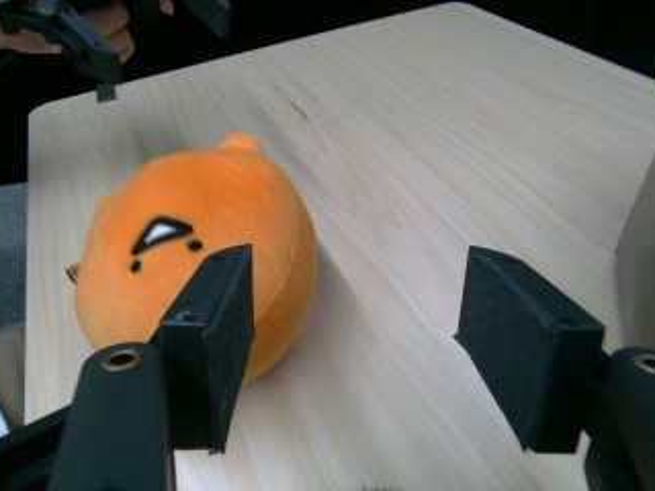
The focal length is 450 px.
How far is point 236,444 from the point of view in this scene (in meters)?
0.223

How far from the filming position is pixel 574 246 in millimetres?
306

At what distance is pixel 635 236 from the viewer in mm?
261

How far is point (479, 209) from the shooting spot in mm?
338

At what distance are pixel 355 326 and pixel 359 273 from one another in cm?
4.3

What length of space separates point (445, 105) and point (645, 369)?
42.4cm

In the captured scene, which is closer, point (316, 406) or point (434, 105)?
point (316, 406)

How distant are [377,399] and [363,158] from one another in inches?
8.76

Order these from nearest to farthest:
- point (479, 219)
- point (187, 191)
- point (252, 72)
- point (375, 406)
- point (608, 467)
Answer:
point (608, 467)
point (187, 191)
point (375, 406)
point (479, 219)
point (252, 72)

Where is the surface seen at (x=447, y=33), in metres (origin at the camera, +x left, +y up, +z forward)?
(-0.156, 0.276, 0.581)

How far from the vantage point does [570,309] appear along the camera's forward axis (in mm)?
75

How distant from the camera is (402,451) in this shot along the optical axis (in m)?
0.217

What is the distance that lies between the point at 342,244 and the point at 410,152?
127mm

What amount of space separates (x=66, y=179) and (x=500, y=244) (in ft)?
1.220

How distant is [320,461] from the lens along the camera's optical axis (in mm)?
215

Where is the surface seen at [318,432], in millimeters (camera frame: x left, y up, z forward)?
(5, -95, 225)

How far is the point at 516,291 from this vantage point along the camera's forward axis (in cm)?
8.2

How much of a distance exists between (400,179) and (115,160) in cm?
26.5

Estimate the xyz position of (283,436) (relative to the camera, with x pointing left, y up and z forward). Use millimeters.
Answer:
(22, -97, 225)

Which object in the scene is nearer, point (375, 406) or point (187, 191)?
point (187, 191)

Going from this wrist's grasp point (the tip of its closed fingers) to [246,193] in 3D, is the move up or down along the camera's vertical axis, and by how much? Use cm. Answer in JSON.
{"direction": "up", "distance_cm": 3.2}

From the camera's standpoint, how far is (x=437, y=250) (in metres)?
0.310

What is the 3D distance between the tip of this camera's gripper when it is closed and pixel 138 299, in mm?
110

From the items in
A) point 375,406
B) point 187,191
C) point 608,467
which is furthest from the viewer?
point 375,406

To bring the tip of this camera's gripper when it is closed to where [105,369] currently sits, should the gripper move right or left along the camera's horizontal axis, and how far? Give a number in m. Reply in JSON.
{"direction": "left", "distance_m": 0.038}

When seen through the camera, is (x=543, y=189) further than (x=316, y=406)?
Yes

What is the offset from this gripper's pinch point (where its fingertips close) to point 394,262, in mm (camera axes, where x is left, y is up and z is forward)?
(-39, -5, 191)
